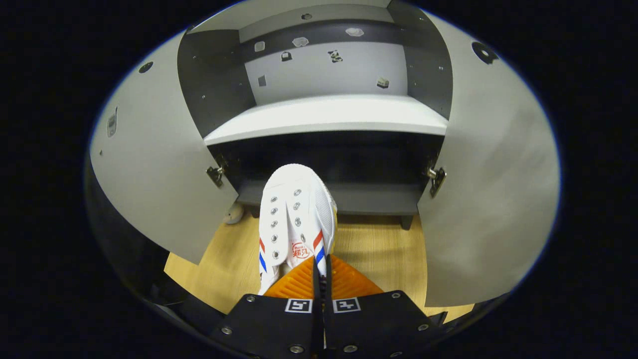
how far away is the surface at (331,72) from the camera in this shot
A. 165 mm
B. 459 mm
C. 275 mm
C
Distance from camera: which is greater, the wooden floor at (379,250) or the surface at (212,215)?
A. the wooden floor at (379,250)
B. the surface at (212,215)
A
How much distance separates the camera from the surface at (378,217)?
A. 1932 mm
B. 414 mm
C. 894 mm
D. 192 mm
B
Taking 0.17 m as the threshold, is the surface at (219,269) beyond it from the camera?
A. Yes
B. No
A
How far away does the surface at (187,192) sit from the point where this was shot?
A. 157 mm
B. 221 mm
B
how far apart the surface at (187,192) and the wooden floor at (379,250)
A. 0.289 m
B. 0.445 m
B
